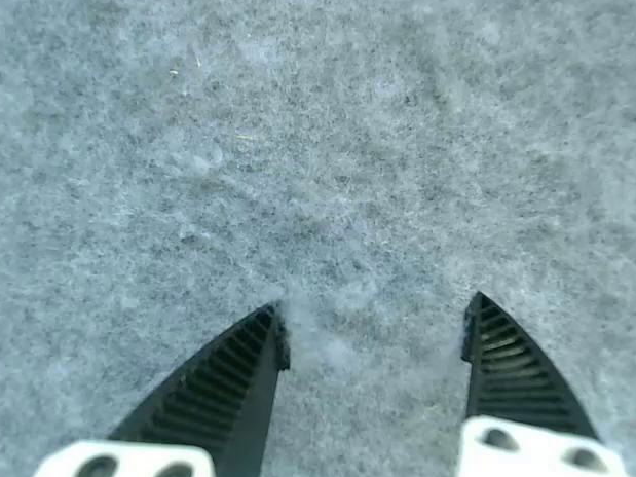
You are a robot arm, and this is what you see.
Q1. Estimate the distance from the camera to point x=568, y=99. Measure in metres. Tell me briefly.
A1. Maybe 0.134 m.

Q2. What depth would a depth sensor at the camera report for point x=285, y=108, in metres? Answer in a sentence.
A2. That's 0.134 m.

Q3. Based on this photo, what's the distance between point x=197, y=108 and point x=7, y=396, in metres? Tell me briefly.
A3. 0.097 m or so.

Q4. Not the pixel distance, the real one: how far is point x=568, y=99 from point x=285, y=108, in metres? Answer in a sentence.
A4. I'd say 0.081 m.

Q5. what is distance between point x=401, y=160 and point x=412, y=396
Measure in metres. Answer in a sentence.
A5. I get 0.066 m.

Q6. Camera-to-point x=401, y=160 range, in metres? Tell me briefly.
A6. Estimated at 0.133 m.

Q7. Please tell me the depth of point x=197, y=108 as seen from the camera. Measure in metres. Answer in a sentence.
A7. It's about 0.134 m away.

